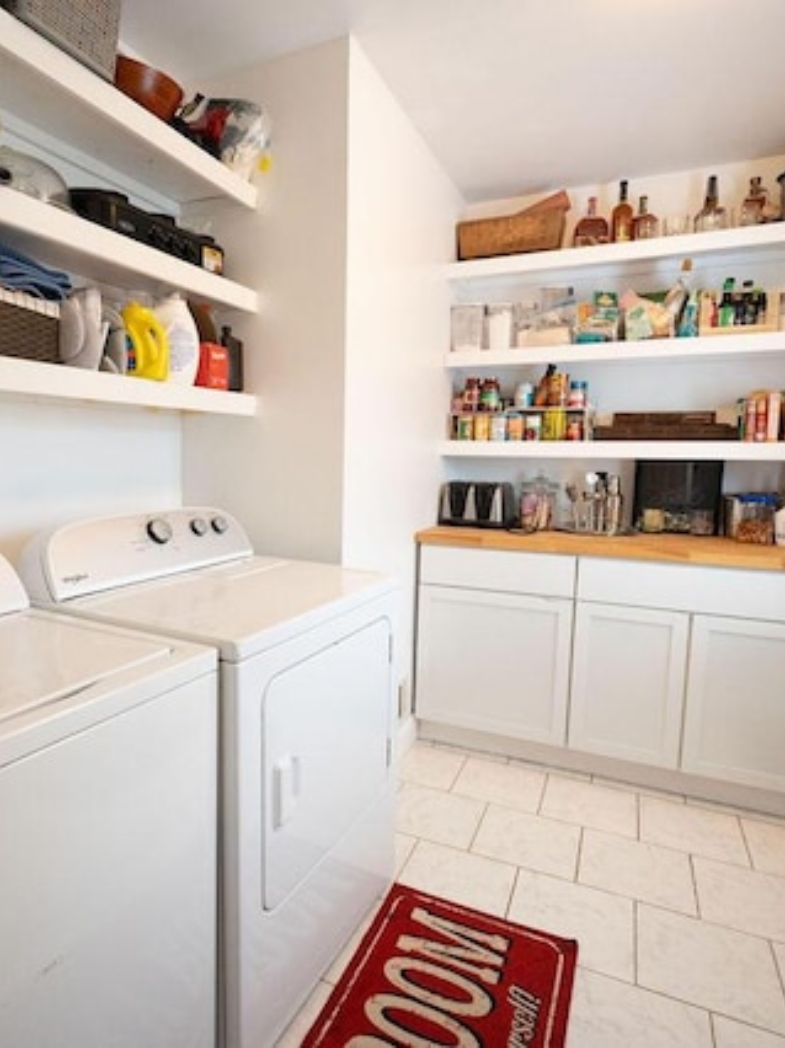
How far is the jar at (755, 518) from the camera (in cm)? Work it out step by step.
Edges: (752, 492), (752, 543)
Actual span ≈ 20.2 cm
Span in pixels = 543 - 492 = 51 px
Focal length ≈ 620 px
Depth = focal length * actual span / span in pixels = 620 * 20.2 / 51 = 245.6 cm
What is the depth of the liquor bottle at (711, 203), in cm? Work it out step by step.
Edges: (710, 174), (717, 229)
Actual span ≈ 22.2 cm
Span in pixels = sqrt((717 - 710)^2 + (229 - 174)^2) = 55 px
Depth = focal length * actual span / span in pixels = 620 * 22.2 / 55 = 250.3 cm
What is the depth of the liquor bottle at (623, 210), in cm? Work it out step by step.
Edges: (622, 179), (622, 242)
Actual span ≈ 26.2 cm
Span in pixels = 242 - 179 = 63 px
Depth = focal length * actual span / span in pixels = 620 * 26.2 / 63 = 257.8 cm
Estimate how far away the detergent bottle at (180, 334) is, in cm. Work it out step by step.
Edges: (172, 294), (190, 386)
Actual span ≈ 26.4 cm
Span in pixels = sqrt((190 - 172)^2 + (386 - 294)^2) = 94 px
Depth = focal length * actual span / span in pixels = 620 * 26.4 / 94 = 174.1 cm
